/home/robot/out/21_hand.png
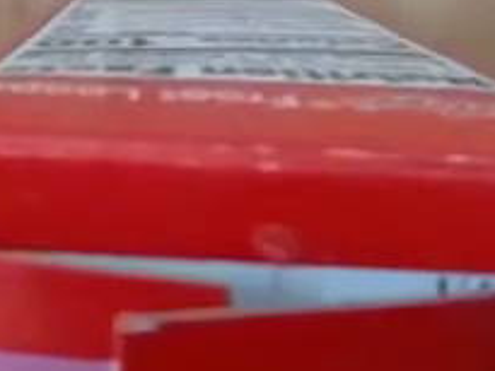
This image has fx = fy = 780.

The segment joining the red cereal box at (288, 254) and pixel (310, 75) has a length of 2.5 cm.
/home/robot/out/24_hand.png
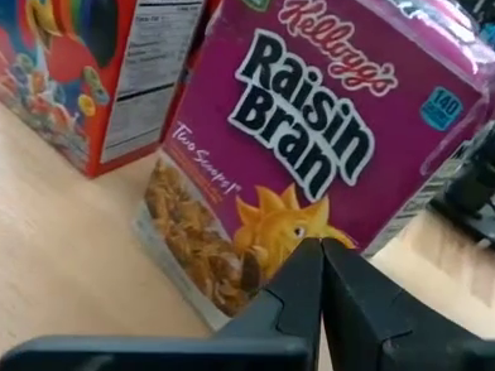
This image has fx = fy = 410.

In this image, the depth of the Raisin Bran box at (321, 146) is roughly 10.6 cm.
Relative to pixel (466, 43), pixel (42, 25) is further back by 8.0 cm.
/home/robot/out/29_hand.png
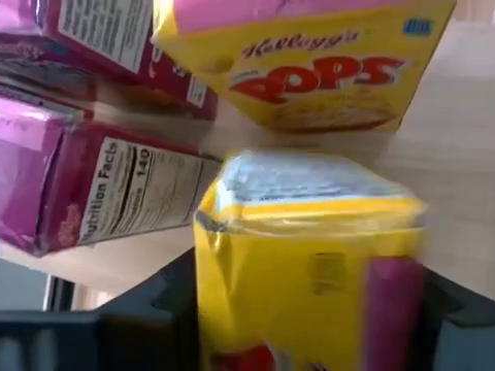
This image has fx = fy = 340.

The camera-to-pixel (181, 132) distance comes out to 22.3 cm.
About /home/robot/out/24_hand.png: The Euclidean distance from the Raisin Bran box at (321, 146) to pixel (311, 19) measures 3.1 cm.
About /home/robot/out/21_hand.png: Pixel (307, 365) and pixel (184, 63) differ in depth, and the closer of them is pixel (307, 365).
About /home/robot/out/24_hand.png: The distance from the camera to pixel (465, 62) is 7.9 cm.
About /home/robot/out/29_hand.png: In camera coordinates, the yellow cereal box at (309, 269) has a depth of 6.1 cm.
